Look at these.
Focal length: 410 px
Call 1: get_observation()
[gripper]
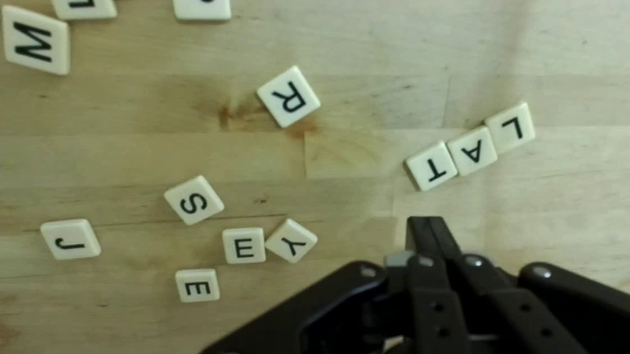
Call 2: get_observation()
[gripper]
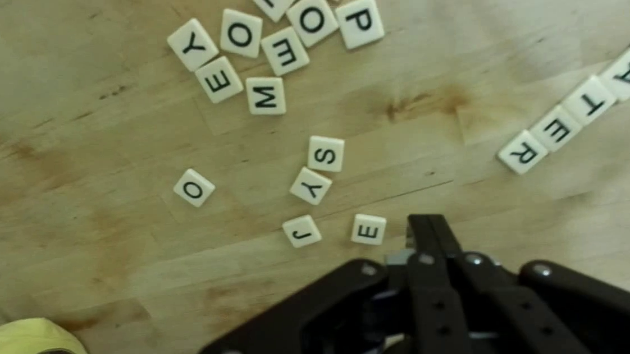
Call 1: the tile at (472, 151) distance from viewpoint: 7.3 inches.
